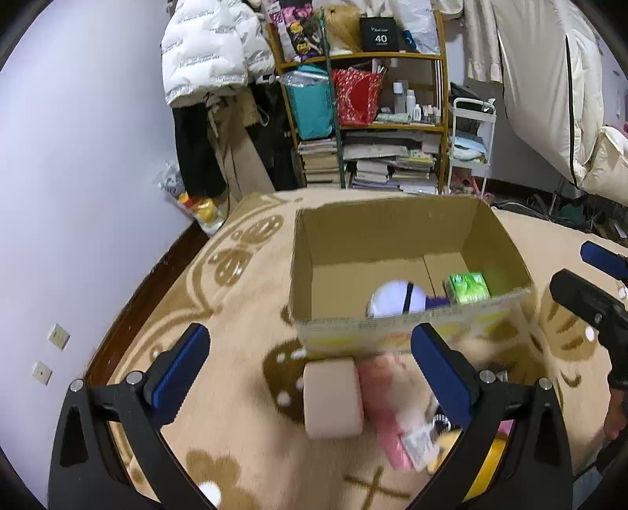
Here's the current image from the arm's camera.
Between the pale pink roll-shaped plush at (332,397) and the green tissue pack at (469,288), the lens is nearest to the pale pink roll-shaped plush.
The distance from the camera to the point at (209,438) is 20.6 centimetres.
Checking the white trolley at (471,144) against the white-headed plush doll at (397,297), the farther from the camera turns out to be the white trolley.
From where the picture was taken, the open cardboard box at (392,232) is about 30.1 centimetres away.
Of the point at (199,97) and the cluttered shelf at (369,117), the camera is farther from the cluttered shelf at (369,117).
